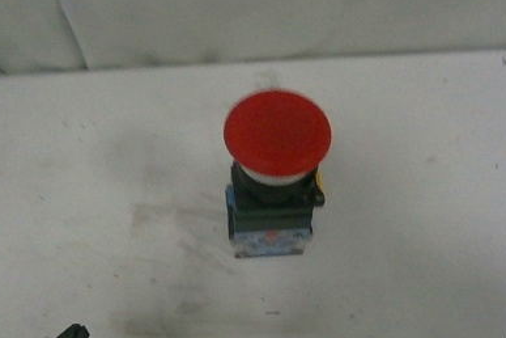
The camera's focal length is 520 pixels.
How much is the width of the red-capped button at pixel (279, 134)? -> ~3.7 cm
